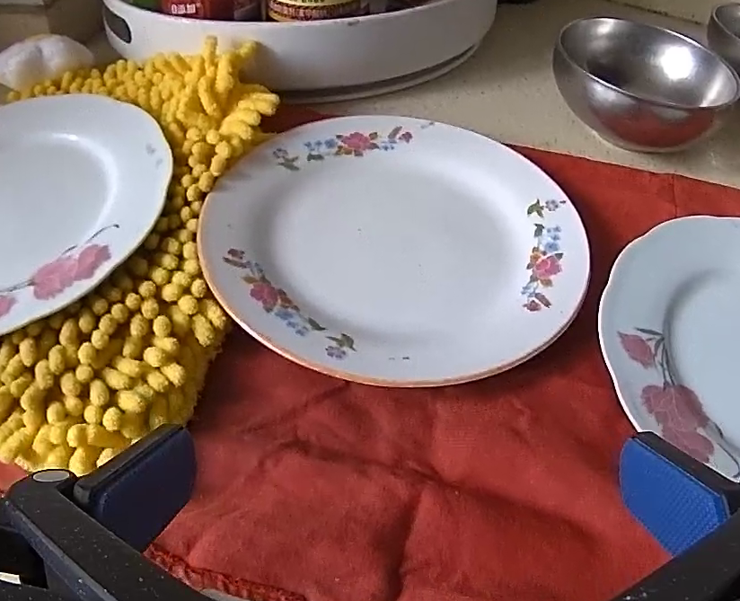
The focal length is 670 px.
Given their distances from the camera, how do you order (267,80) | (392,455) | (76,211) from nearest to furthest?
(392,455) < (76,211) < (267,80)

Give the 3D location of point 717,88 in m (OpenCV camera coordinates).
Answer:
(0.209, -0.128, 0.353)

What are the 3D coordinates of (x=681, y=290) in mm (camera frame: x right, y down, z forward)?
(139, -4, 280)

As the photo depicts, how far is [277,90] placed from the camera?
381 mm

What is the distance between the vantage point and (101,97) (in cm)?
34.7

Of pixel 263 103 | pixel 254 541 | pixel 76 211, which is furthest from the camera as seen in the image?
pixel 263 103

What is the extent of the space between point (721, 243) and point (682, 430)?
0.382 ft

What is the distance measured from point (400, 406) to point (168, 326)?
94 mm

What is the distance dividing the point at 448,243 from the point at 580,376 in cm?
8.8

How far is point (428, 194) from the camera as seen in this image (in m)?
0.33

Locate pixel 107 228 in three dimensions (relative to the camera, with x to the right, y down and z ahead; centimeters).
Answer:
(-11.8, -3.1, 28.4)

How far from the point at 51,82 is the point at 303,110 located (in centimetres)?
16.6

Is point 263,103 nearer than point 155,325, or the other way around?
point 155,325

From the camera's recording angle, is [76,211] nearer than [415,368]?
No

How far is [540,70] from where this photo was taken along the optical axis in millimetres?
439

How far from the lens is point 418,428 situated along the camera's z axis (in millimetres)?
243

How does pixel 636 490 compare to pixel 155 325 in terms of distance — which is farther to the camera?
pixel 155 325

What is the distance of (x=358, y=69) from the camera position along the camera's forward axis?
0.38 m

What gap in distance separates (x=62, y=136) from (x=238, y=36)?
113mm

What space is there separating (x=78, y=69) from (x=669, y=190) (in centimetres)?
36.7

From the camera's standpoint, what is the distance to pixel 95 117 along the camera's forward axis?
33.8cm

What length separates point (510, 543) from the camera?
209mm

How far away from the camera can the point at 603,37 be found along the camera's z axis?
1.257 ft
